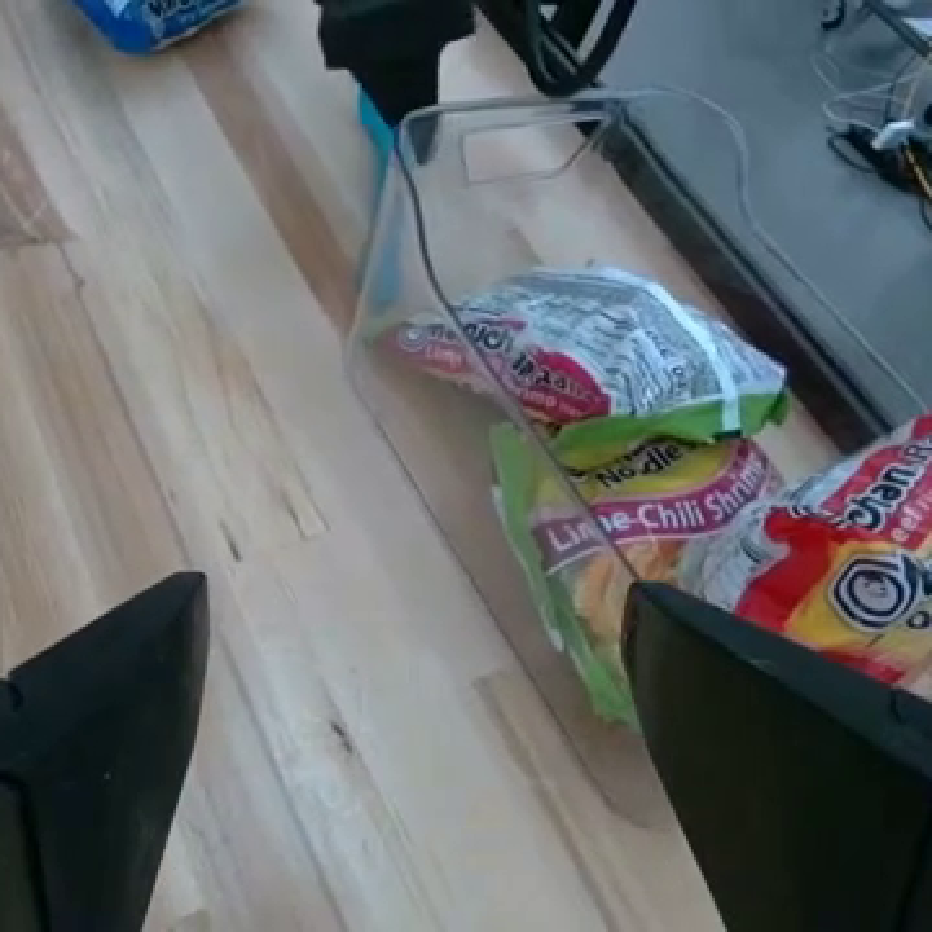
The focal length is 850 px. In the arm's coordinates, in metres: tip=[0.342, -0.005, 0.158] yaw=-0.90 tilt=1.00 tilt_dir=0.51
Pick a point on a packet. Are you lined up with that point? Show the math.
Packet: at (850, 565)
Going straight down, the gripper lands at: (235, 865)
Offset right in the image ≈ 0.144 m
Offset up in the image ≈ 0.062 m
Image right, in the arm's axes = (cos(yaw), sin(yaw)) = (cos(-0.90), sin(-0.90)) = (0.622, -0.783)
Image up, in the arm's axes = (-sin(yaw), cos(yaw)) = (0.783, 0.622)
Move = offset right × image right + offset up × image up = 0.144 × (0.622, -0.783) + 0.062 × (0.783, 0.622) = (0.138, -0.074) m
Target = tip + move = (0.342, -0.005) + (0.138, -0.074) = (0.480, -0.079) m
Length of the move = √(0.138² + (-0.074)²) = 0.157 m
Lined up (within 0.02 m)? 0.157 ≥ 0.02, so no
